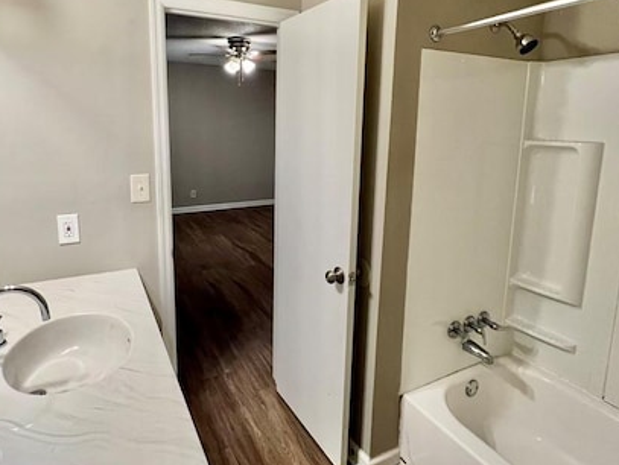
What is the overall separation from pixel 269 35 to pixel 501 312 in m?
3.12

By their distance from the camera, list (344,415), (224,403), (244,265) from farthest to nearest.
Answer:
(244,265)
(224,403)
(344,415)

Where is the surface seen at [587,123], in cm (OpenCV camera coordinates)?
(113, -46, 167)

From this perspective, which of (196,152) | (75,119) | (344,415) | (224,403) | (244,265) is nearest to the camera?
(75,119)

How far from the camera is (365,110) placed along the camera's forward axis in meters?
1.53

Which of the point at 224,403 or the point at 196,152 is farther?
the point at 196,152

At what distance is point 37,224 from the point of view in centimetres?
151

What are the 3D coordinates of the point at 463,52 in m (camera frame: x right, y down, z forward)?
(0.60, -0.72, 1.53)

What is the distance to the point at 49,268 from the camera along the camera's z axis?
1.58 metres

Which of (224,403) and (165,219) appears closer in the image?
(165,219)

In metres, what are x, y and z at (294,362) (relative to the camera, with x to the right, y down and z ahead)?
(-0.09, 0.63, 2.07)

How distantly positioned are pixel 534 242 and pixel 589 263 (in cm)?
22

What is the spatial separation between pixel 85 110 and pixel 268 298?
2251mm

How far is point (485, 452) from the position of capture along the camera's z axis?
61.2 inches

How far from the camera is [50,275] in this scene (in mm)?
1592

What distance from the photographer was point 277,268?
2.13 m

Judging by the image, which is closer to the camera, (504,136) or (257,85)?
(504,136)

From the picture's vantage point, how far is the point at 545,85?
1.77 meters

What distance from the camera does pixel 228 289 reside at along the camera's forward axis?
3.54m

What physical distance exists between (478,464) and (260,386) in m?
1.20

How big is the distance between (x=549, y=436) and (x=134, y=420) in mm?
1810

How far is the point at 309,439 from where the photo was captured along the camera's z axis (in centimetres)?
201

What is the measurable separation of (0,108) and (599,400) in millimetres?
2651
